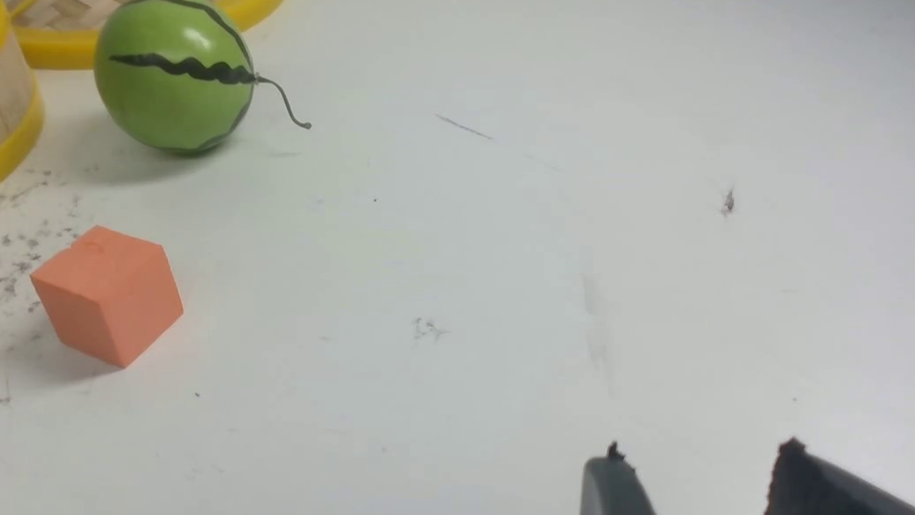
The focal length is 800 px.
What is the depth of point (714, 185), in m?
0.364
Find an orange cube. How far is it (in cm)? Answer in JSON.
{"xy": [106, 289], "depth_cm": 29.2}
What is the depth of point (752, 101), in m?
0.413
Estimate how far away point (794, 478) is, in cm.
10.1
